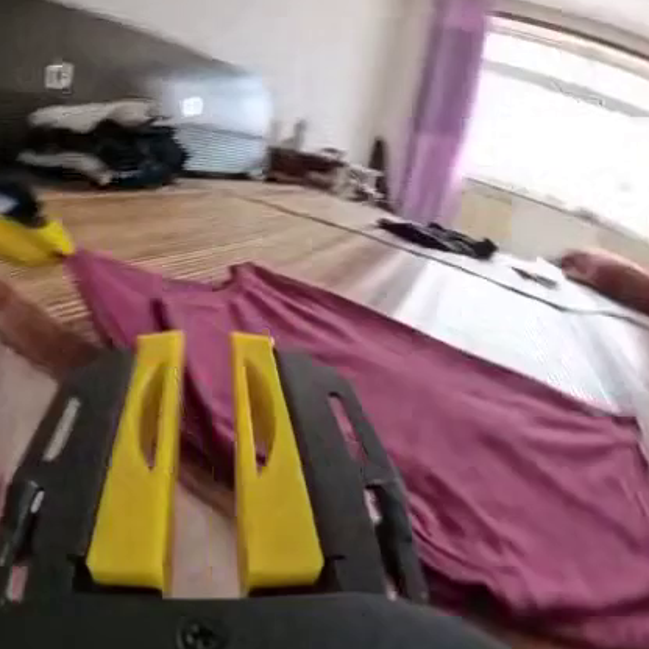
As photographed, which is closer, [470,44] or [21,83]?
[21,83]

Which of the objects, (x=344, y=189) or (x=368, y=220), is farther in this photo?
(x=344, y=189)

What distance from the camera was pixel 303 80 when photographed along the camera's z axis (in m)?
2.755

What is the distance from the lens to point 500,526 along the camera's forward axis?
0.344 metres

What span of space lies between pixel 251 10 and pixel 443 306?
2091 mm

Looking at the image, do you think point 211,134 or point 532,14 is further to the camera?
point 532,14

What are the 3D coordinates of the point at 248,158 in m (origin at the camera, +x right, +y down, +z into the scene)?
(-0.415, -0.970, 2.424)

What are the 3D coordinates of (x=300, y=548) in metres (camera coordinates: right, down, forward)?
(-0.002, 0.036, 0.066)

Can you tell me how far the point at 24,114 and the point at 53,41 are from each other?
284 millimetres

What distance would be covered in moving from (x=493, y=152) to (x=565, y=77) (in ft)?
3.700

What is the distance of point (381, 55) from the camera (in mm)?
3925

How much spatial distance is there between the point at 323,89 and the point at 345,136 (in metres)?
0.705

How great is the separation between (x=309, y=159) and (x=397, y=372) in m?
2.423

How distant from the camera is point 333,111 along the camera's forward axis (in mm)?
3331

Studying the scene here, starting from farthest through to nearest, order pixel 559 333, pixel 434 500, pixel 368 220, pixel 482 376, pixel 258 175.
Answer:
pixel 258 175, pixel 368 220, pixel 559 333, pixel 482 376, pixel 434 500

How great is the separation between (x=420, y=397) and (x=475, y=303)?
550 millimetres

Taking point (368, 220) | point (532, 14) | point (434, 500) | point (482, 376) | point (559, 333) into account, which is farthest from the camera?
point (532, 14)

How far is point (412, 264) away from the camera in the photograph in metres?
1.180

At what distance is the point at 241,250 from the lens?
0.853 metres

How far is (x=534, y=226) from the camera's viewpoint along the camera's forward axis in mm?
4266

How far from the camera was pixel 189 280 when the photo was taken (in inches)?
24.58

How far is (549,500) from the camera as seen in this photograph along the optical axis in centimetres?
39.3

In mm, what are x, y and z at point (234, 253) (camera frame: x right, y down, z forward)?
(-169, -135, 819)
